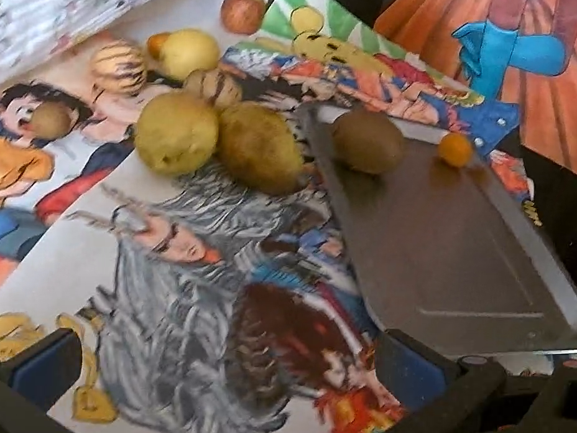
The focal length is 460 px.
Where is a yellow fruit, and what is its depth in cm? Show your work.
Position in the image: (191, 50)
Edge pixels: (159, 63), (216, 41)
Apparent span = sqrt((216 - 159)**2 + (63 - 41)**2) = 61 px
True span ~ 6.0 cm
Depth = focal length * true span / apparent span = 460 * 6.0 / 61 = 45.2 cm
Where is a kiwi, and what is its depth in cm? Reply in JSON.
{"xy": [370, 141], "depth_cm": 35.7}
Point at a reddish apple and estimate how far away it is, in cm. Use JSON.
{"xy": [241, 7], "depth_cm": 60.7}
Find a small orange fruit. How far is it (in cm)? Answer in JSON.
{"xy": [456, 149], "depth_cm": 41.7}
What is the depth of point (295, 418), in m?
0.174
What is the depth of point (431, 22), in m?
0.819
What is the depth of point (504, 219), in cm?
36.9
